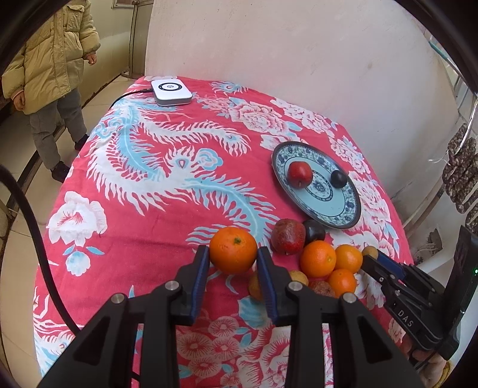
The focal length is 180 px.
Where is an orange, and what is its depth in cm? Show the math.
Location: (233, 248)
Edges: (212, 238), (253, 262)
Size in the image = sqrt((253 - 212)^2 + (262 - 238)^2) = 48 px
Physical size: about 3.2 cm
Distance from the camera = focal length * physical size / size in the image = 180 * 3.2 / 48 = 12.0 cm
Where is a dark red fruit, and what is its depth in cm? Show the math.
Location: (287, 239)
Edges: (285, 254), (290, 219)
Size in the image = sqrt((290 - 285)^2 + (254 - 219)^2) = 35 px
Physical size: about 3.0 cm
Distance from the camera = focal length * physical size / size in the image = 180 * 3.0 / 35 = 15.4 cm
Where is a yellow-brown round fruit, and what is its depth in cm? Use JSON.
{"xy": [296, 275], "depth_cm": 13.0}
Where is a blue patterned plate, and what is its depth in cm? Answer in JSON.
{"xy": [336, 208], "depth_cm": 21.2}
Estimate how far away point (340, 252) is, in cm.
15.6
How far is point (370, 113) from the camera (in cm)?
38.9
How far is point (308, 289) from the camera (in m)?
0.073
